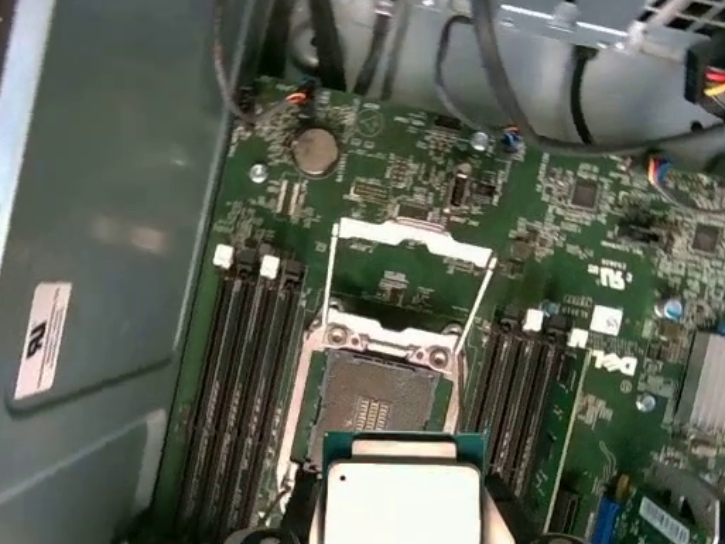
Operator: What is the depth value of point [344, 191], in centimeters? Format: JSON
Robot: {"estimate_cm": 25.8}
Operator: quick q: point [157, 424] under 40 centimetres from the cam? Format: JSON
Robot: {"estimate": true}
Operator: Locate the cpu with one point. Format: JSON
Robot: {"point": [397, 536]}
